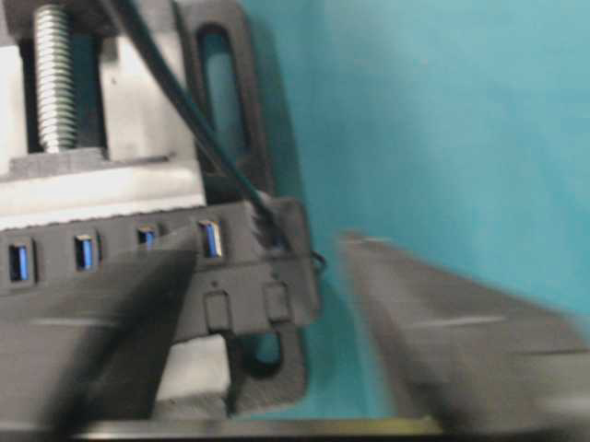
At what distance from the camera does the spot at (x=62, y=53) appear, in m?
0.232m
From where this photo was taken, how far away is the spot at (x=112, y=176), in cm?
20.8cm
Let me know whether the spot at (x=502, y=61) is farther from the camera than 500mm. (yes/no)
no
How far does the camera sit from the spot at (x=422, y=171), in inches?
11.0in
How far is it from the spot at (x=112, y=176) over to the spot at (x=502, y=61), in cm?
20.2cm
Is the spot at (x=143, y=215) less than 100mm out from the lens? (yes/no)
no
